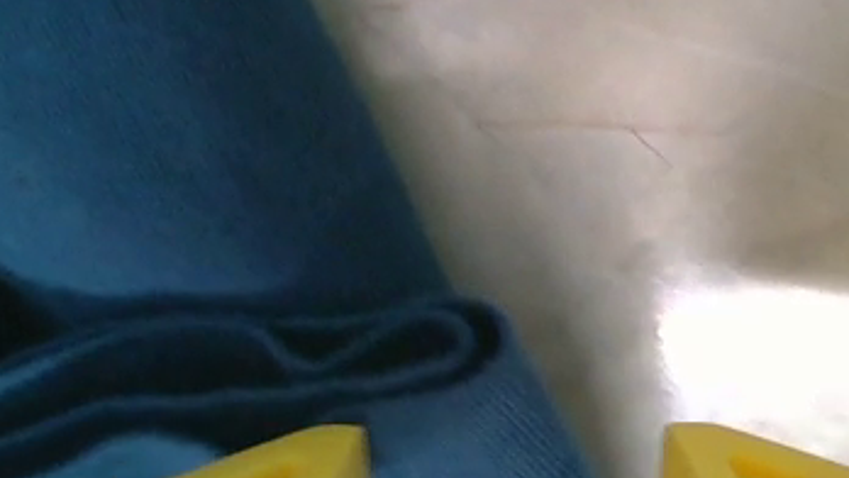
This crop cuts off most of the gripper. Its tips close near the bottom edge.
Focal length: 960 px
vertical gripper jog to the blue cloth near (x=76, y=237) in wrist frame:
0.008 m up
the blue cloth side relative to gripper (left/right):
left
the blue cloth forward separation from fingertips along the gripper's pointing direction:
0.029 m
